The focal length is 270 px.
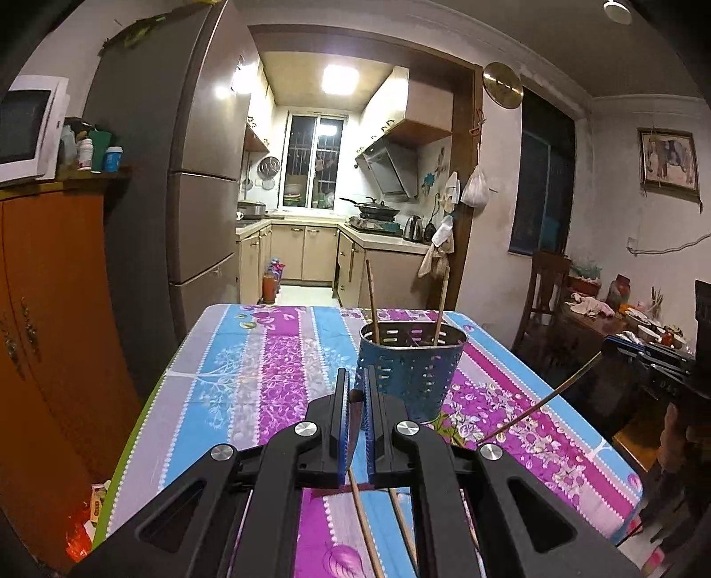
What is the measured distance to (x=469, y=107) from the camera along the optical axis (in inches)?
51.22

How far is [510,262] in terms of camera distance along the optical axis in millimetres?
1679

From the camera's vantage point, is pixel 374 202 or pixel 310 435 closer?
pixel 310 435

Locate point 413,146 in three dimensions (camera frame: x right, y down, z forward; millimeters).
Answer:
(536, -1417, 2141)

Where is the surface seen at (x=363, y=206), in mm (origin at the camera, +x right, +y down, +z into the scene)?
(82, -864, 2358)

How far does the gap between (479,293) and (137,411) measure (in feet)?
6.519

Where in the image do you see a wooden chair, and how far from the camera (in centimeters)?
[545,294], 175.9 centimeters

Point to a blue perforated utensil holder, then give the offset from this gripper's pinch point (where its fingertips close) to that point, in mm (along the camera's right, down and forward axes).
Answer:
[411,371], offset (72, 52, 201)

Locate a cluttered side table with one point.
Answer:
(622, 320)

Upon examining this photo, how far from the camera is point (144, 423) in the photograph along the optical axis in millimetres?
281

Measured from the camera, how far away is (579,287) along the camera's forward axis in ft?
5.215

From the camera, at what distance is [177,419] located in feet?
1.022

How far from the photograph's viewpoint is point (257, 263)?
2.237 m

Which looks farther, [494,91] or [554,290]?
[554,290]

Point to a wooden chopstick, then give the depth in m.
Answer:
(361,511), 0.236 m

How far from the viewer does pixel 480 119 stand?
128.1 cm

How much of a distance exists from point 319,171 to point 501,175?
2601 mm

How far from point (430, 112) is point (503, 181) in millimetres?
678

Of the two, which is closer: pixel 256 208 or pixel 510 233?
pixel 510 233

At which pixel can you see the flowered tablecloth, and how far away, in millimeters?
[271, 369], 470 millimeters

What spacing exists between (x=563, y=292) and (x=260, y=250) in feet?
8.569

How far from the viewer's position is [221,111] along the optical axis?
0.751 m
